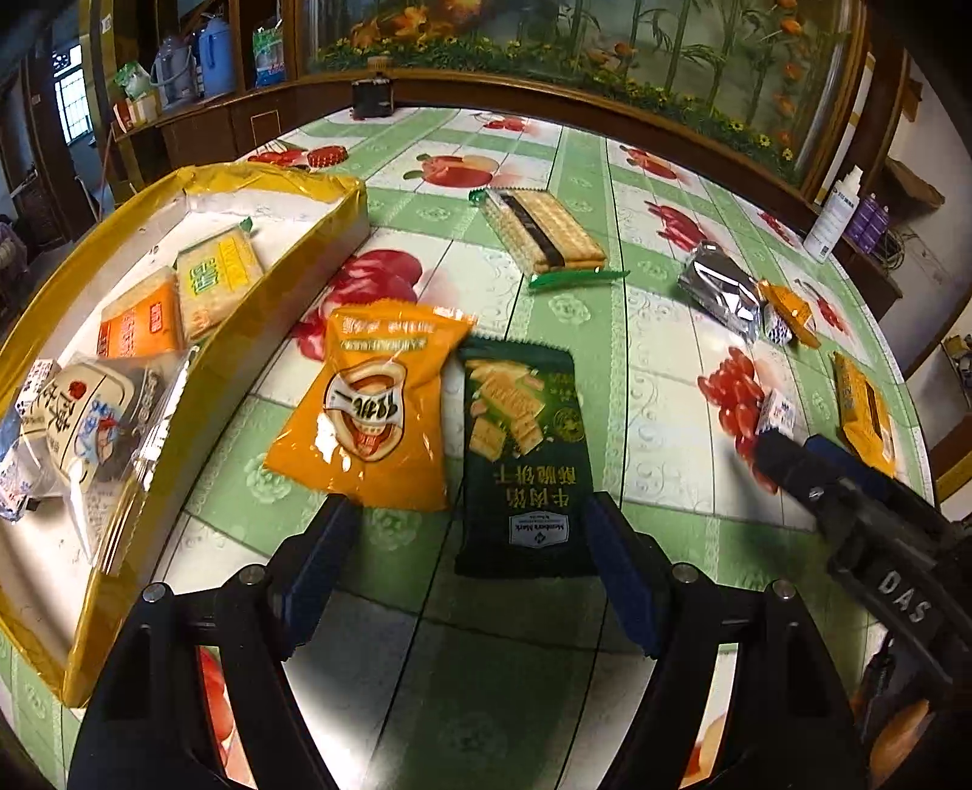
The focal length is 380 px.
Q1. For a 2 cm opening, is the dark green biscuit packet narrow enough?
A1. no

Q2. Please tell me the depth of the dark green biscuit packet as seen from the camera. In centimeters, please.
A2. 12.8 cm

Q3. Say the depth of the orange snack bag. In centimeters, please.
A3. 12.9 cm

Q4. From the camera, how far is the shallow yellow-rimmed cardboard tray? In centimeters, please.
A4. 10.8 cm

